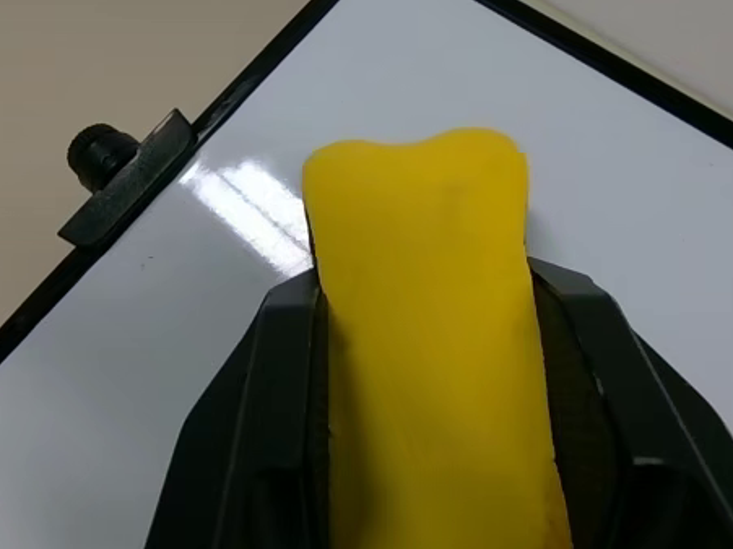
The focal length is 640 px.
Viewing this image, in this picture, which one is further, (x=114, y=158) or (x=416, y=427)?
(x=114, y=158)

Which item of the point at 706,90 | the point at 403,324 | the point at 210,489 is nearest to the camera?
the point at 210,489

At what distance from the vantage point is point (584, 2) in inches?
5.38

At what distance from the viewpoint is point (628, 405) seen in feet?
0.222

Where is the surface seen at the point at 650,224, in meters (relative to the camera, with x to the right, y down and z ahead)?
(0.049, -0.009, 0.110)

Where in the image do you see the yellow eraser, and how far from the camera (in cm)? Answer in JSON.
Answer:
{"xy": [420, 249], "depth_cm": 9.4}

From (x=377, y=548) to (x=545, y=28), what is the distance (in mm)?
101

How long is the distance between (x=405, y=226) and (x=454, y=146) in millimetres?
17

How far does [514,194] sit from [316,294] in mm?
35

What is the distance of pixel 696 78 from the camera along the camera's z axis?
0.411ft

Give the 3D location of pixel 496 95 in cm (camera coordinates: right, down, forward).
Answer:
(2.5, -3.4, 12.0)

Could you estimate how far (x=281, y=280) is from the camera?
0.380 ft

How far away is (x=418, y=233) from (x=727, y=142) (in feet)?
0.216

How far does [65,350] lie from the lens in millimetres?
114

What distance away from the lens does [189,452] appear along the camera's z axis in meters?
0.066

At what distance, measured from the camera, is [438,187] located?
0.098 metres

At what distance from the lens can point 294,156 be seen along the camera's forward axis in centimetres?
12.1

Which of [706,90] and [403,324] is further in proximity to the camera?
[706,90]
